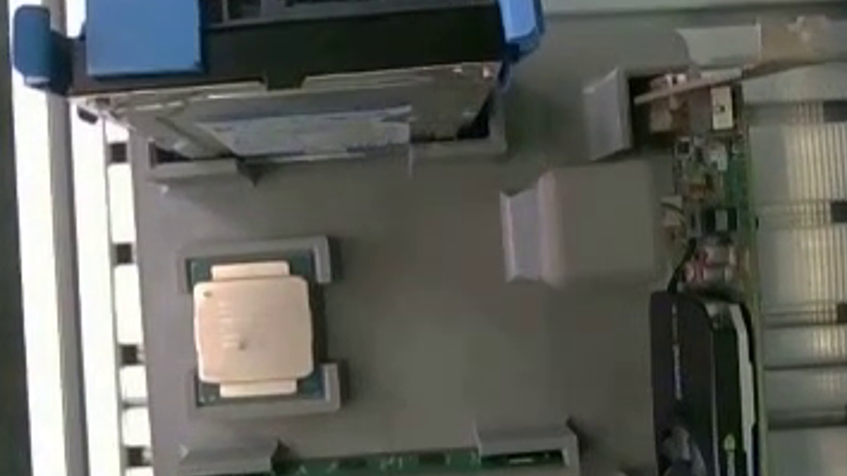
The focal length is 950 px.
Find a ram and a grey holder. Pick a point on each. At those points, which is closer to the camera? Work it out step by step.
Ram: pixel (374, 467), depth: about 34.9 cm
Grey holder: pixel (575, 233), depth: about 22.4 cm
Depths: 22.4 < 34.9
Answer: grey holder
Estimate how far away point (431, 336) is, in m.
0.360
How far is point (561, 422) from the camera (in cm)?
35.8
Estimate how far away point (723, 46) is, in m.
0.369
